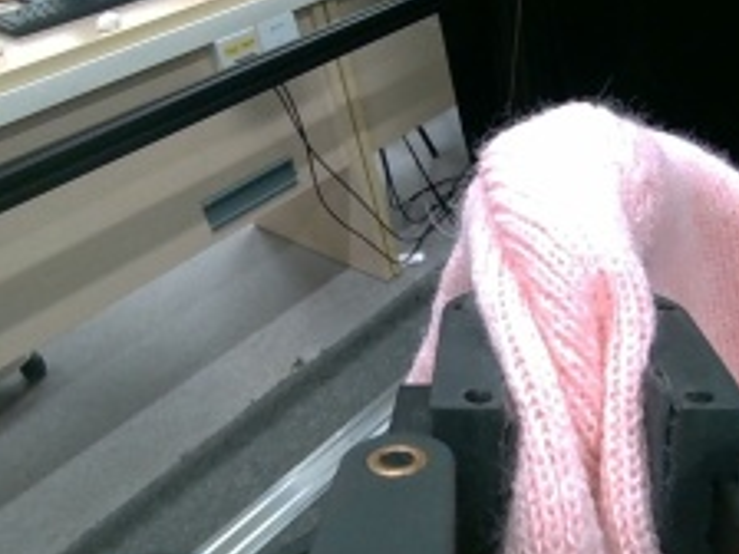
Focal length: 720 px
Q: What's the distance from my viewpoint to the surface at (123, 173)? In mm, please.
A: Roughly 1280mm.
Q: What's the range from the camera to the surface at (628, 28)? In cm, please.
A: Roughly 133.6cm from the viewpoint.
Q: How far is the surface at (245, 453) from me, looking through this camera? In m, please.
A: Its depth is about 1.391m.
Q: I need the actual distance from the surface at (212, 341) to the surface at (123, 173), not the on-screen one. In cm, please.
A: Around 53.5cm.
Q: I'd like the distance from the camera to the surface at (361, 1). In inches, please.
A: 58.6in.
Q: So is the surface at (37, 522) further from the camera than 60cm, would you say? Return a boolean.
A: True
